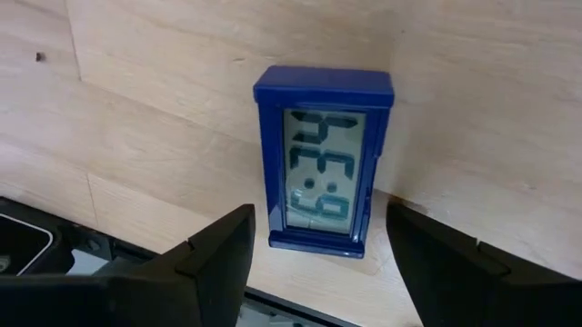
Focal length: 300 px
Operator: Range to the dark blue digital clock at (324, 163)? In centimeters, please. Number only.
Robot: 8.9
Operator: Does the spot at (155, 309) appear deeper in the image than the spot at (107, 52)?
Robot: No.
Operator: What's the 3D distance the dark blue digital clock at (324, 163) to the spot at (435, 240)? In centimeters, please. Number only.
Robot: 3.6
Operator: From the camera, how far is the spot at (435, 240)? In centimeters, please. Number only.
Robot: 7.5
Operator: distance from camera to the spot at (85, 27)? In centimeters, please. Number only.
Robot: 9.2
